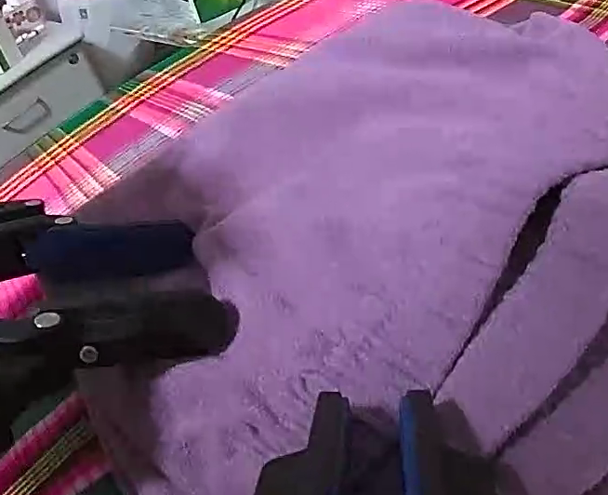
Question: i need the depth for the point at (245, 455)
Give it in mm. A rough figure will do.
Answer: 131 mm

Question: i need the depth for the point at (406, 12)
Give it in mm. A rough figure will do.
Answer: 245 mm

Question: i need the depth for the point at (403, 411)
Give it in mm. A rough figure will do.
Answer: 106 mm

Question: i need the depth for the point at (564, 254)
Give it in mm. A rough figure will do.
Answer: 122 mm

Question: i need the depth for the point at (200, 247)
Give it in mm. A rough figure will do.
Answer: 194 mm

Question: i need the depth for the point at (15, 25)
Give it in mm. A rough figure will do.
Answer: 1220 mm

